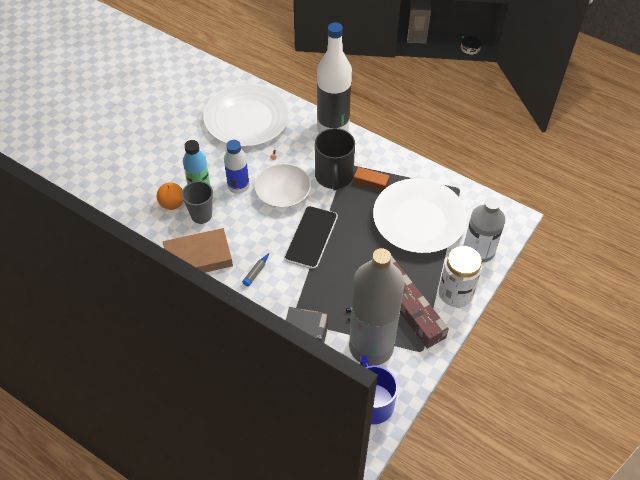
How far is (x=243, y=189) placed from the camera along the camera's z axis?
179.1cm

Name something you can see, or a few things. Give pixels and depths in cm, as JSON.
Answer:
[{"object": "bottle", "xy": [195, 163], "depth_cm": 169.2}]

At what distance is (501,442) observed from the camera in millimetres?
2447

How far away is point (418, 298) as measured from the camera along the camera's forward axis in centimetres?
159.3

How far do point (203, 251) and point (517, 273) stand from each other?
146.4 cm

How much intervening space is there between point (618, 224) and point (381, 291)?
6.100ft

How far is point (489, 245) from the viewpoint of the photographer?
164.2 cm

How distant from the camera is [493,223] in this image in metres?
1.596

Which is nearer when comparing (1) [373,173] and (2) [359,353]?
(2) [359,353]

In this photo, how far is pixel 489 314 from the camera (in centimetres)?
270.6

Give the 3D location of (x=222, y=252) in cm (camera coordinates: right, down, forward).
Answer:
(-20.2, 2.6, 167.2)

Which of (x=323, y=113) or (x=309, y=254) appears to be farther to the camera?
(x=323, y=113)

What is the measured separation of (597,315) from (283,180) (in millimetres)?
1403

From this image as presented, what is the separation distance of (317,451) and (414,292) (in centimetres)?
50.4

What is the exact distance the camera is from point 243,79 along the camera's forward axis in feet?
6.588

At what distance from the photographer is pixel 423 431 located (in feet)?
8.092

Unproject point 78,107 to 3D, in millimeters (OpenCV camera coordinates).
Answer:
(-584, -320, 1950)

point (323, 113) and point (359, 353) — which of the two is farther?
point (323, 113)
